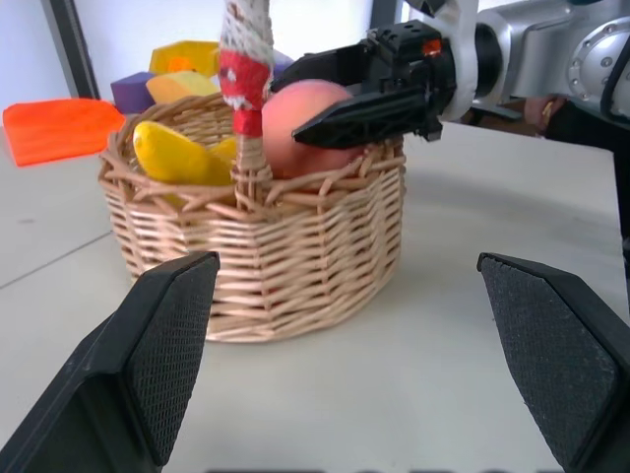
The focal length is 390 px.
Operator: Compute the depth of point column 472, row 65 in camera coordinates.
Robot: 225 millimeters
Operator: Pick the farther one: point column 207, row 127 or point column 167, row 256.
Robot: point column 207, row 127
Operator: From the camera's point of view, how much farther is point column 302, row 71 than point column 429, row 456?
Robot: 86 millimeters
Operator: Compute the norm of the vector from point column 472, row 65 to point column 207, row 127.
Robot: 206 millimeters
